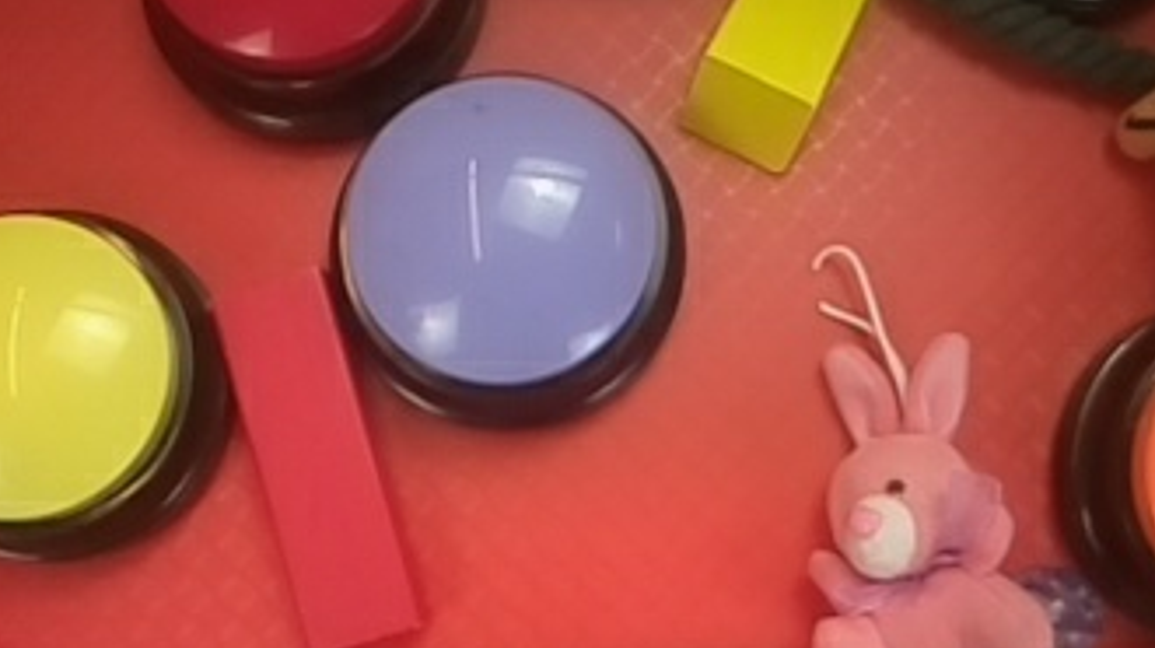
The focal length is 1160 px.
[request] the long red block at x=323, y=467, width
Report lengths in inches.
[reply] 1.1
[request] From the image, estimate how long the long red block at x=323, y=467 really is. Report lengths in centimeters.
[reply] 9.2
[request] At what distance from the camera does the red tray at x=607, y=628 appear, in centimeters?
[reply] 28.9
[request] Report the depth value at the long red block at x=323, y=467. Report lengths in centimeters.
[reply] 27.9
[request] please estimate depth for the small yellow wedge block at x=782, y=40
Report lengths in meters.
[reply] 0.277
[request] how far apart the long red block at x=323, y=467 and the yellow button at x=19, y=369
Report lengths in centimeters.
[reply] 7.2
